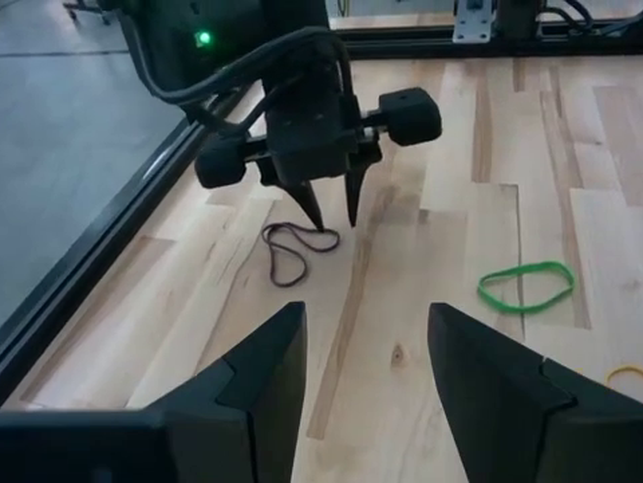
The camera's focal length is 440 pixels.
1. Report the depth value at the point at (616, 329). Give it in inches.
11
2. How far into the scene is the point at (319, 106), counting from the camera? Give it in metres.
0.28
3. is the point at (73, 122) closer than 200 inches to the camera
yes
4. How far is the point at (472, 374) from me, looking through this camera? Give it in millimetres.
79
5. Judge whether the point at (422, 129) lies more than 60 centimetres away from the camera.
no
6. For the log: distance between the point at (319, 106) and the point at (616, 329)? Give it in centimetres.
25
